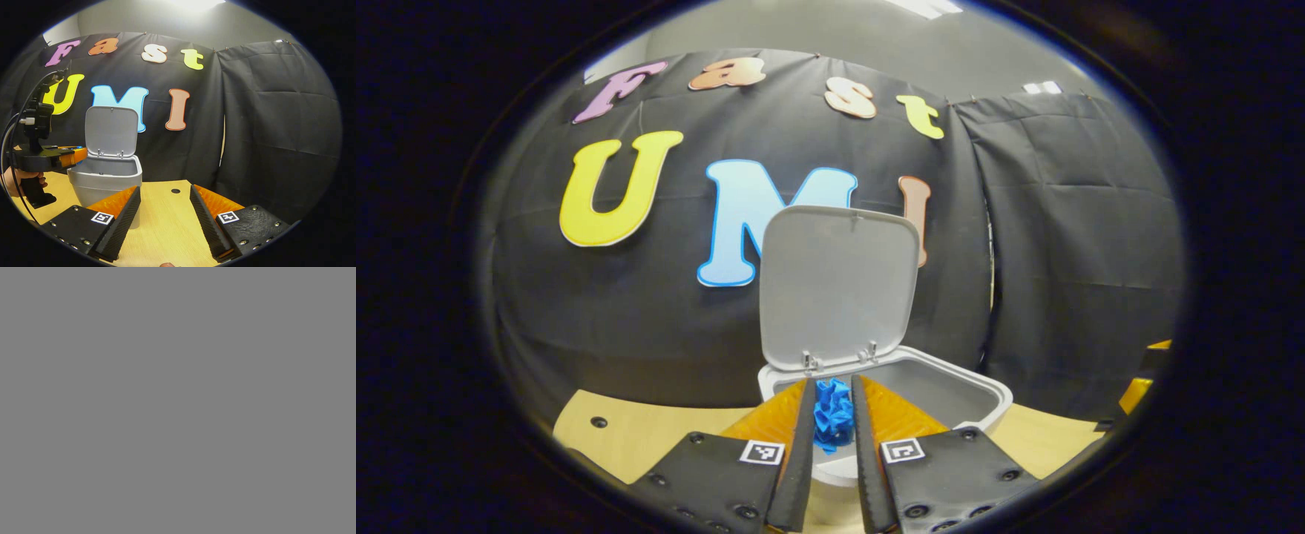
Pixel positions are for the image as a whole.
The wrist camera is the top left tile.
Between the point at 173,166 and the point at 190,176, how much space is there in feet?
0.602

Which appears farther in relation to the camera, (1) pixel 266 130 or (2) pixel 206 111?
(2) pixel 206 111

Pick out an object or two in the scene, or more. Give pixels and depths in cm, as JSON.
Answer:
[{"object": "desktop", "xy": [164, 222], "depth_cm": 31.7}]

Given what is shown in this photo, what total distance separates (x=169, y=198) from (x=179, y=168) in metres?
0.313

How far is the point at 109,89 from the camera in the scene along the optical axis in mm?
538

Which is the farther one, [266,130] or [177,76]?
[177,76]

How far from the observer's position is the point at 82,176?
0.648 feet

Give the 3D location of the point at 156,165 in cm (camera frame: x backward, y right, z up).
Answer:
(-73.3, -14.2, -23.8)

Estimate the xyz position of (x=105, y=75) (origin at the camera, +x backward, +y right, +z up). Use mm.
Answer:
(-525, -421, 400)

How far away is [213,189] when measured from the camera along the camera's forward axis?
82.6 centimetres

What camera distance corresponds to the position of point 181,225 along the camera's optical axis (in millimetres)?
310

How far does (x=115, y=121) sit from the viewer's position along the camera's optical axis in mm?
366

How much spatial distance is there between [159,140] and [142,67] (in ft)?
1.781

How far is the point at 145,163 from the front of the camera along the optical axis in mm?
699

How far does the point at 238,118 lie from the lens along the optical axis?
698mm

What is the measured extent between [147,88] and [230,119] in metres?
0.578

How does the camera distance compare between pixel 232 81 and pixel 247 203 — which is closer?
pixel 247 203

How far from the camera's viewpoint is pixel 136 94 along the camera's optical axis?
0.603 metres
